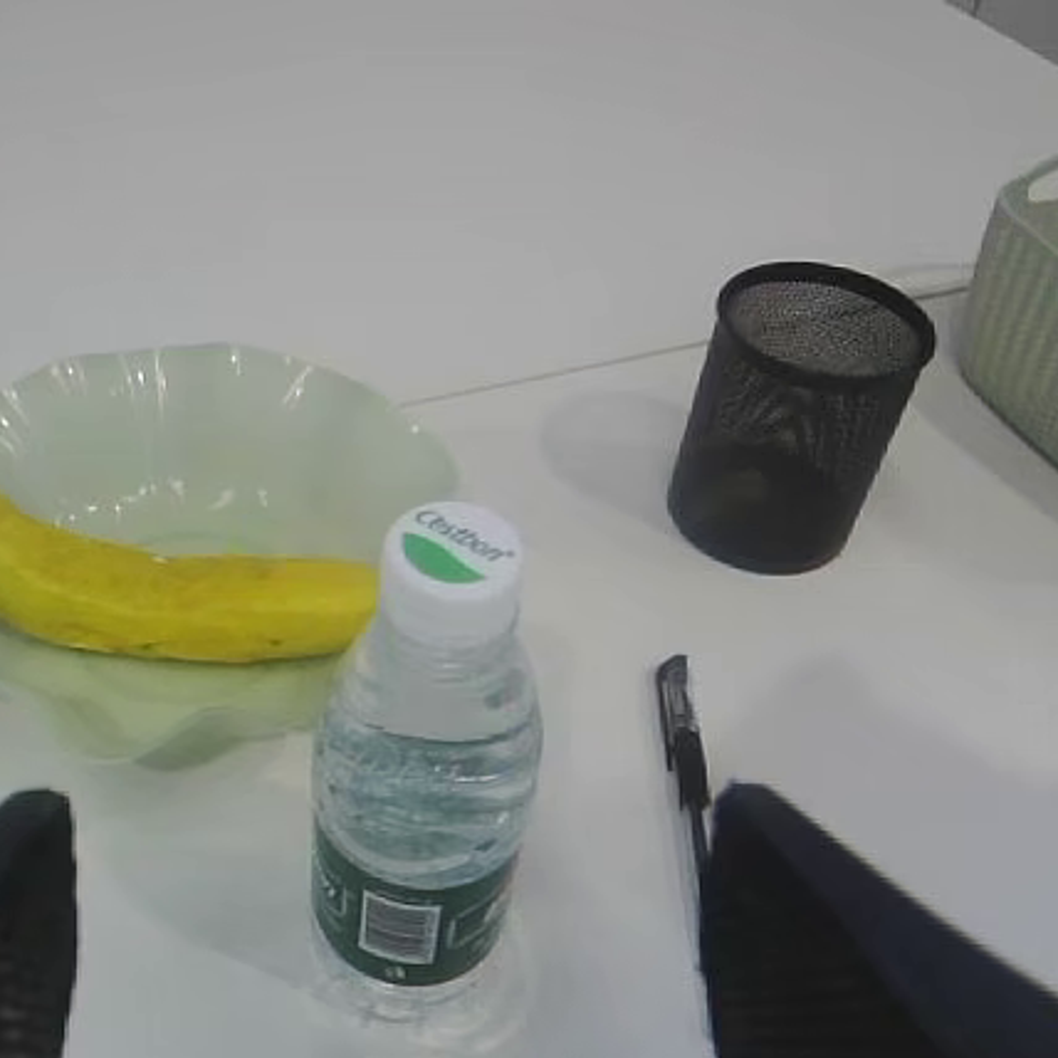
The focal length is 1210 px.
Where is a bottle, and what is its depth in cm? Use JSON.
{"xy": [428, 735], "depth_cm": 29.1}
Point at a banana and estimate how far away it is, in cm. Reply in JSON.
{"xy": [77, 592], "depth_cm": 45.2}
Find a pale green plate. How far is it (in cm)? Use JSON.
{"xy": [176, 446], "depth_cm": 53.3}
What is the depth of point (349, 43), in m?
0.925
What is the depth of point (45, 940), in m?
0.108
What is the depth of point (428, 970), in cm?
34.5
